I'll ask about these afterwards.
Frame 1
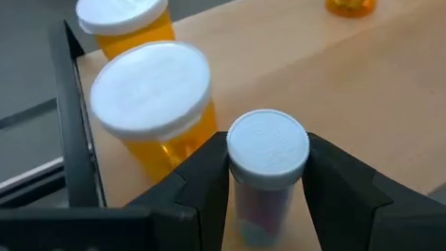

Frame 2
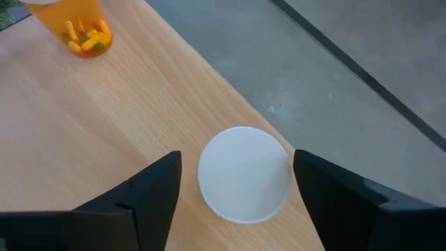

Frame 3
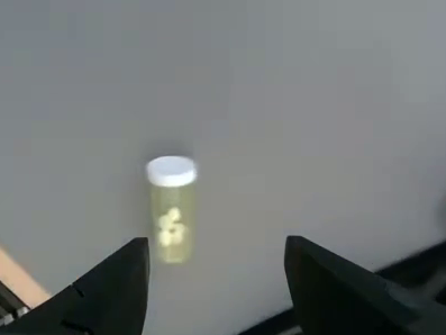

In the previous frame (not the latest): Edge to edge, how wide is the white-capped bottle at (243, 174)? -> 44 mm.
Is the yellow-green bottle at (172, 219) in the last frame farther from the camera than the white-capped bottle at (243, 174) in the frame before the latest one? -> Yes.
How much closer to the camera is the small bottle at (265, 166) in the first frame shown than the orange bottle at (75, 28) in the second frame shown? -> 71 mm.
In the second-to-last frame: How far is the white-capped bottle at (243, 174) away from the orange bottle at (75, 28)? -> 154 mm.
